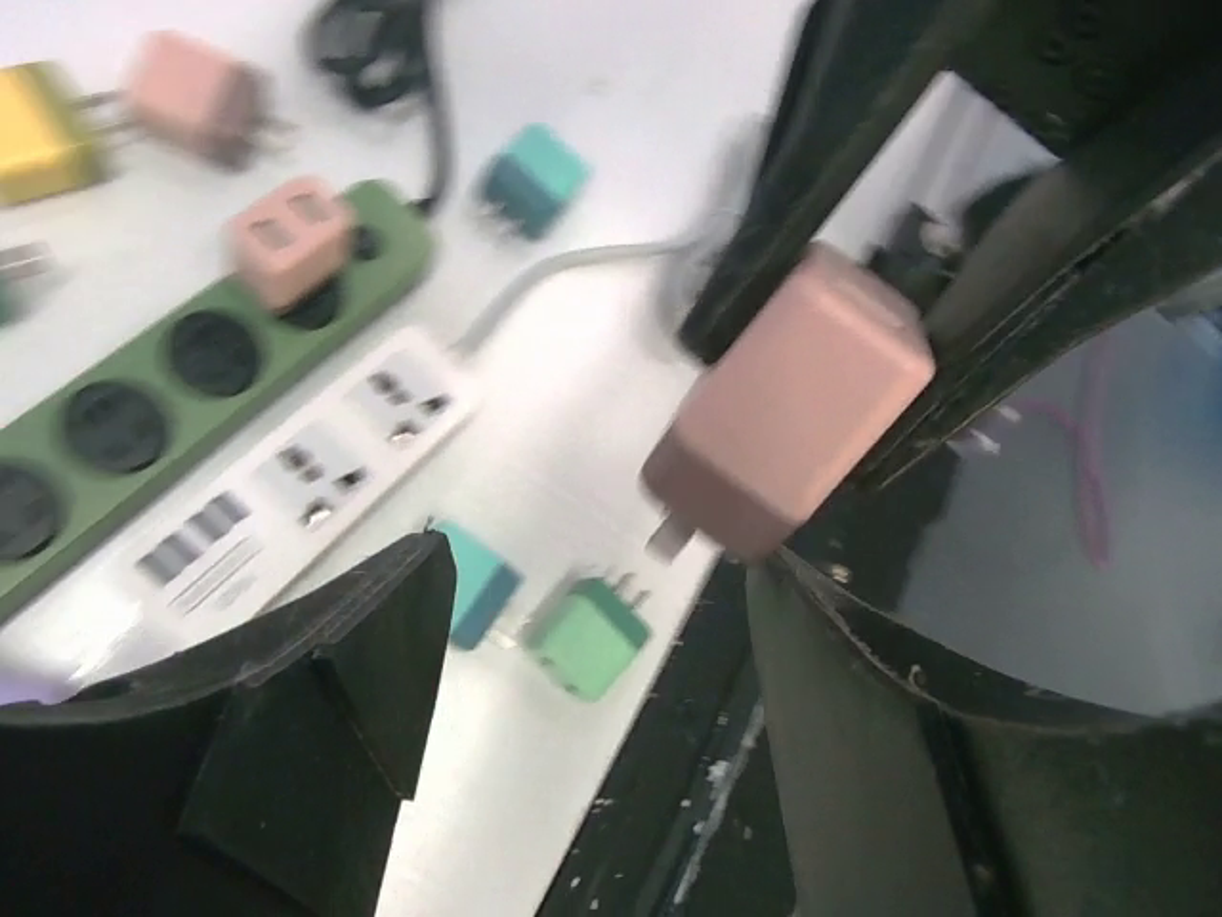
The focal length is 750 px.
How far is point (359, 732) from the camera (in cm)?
10.0
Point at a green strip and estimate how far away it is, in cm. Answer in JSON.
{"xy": [115, 411], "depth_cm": 27.5}
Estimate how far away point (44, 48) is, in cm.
31.5
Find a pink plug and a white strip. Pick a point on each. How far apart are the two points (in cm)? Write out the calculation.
Pink plug: at (793, 402), depth: about 11.4 cm
White strip: at (306, 478), depth: about 30.1 cm
Difference in the image plane: about 15.3 cm
Depth difference = 30.1 - 11.4 = 18.7 cm
Total distance = sqrt(difference in the image plane^2 + depth difference^2) = sqrt(15.3^2 + 18.7^2) = 24.2 cm
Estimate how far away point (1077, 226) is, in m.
0.106
